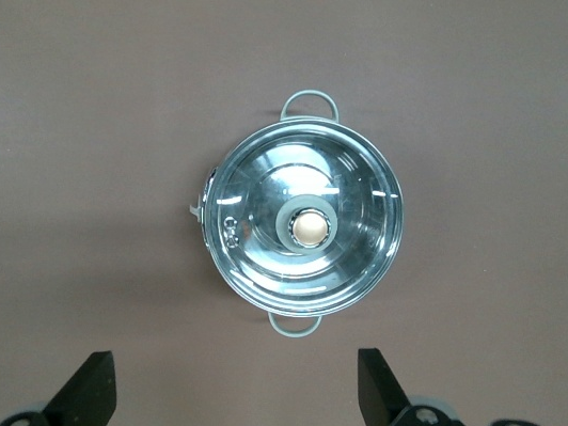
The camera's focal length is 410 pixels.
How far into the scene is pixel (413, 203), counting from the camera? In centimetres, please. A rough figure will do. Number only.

64

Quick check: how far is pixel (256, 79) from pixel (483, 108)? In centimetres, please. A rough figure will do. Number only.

34

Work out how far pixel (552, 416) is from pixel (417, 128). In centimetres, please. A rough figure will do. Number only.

53

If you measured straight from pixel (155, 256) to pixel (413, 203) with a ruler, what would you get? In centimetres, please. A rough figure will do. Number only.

40

